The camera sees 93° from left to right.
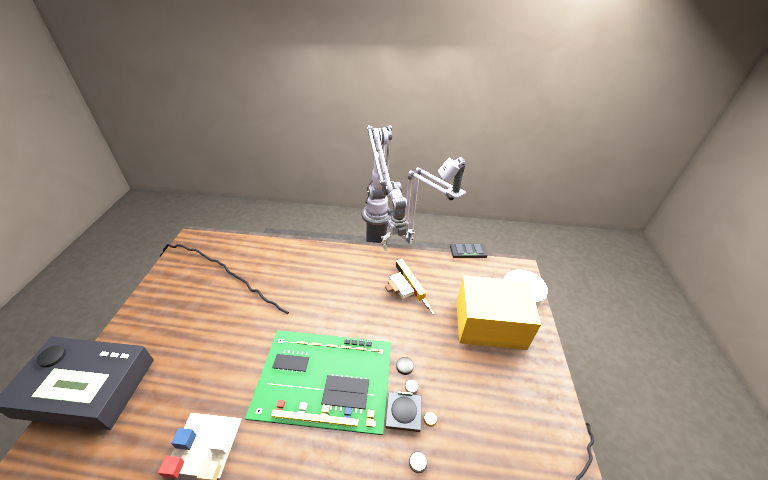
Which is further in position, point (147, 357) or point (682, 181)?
point (682, 181)

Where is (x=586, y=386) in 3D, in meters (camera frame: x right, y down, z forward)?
(1.236, 0.894, 2.227)

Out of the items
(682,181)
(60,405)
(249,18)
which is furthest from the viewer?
(682,181)

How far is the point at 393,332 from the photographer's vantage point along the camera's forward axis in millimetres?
1544

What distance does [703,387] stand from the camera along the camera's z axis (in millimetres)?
2248

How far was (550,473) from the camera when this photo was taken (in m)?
1.172

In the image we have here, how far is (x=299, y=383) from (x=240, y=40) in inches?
94.62

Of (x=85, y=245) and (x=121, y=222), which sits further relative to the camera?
(x=121, y=222)

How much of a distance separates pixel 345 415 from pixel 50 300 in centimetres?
256.7

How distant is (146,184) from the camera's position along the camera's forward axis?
11.576 feet

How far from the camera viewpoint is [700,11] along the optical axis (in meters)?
2.225

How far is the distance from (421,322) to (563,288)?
5.669ft

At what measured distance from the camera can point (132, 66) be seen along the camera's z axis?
109.29 inches

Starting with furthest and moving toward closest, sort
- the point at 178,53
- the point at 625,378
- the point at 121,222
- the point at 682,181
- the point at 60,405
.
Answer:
the point at 121,222 → the point at 682,181 → the point at 178,53 → the point at 625,378 → the point at 60,405

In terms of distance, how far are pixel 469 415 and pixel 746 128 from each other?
8.969ft

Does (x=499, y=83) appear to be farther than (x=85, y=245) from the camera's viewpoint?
No

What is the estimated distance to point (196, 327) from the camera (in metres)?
1.530

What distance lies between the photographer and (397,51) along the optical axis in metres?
2.533

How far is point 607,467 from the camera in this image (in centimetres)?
190.1

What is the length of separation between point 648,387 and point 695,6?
7.660ft

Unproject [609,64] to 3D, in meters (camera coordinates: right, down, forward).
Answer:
(1.523, -1.185, 2.463)

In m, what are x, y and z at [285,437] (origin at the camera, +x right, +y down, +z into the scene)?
(-0.331, 0.663, 1.225)

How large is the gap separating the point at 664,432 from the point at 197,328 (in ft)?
8.228
